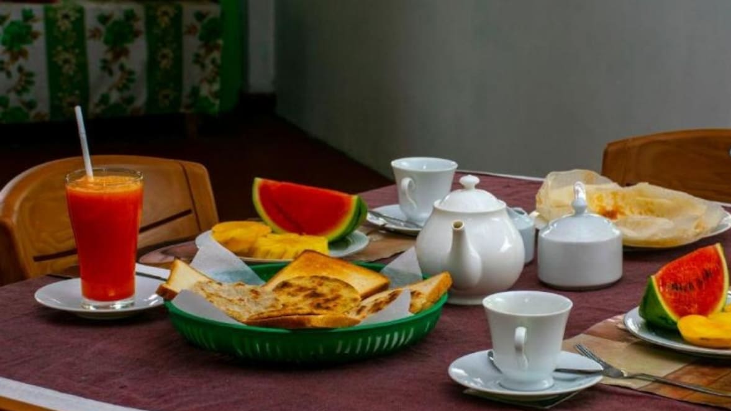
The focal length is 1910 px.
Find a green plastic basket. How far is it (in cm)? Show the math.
Location: (305, 338)
Edge pixels: (182, 334), (432, 328)
Span in pixels = √((432 − 182)² + (334 − 328)²) = 250 px
Actual span ≈ 25.1 cm
Distance = focal length × actual span ÷ span in pixels = 1910 × 25.1 ÷ 250 = 191.8 cm
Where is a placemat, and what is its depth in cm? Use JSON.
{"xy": [705, 371], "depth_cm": 191.7}
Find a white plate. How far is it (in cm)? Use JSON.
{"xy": [720, 353], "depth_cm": 193.4}
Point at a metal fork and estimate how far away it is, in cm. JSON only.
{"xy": [676, 383], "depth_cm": 187.7}
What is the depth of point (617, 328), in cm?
204.6
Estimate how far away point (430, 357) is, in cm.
195.2
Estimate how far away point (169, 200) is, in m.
2.759
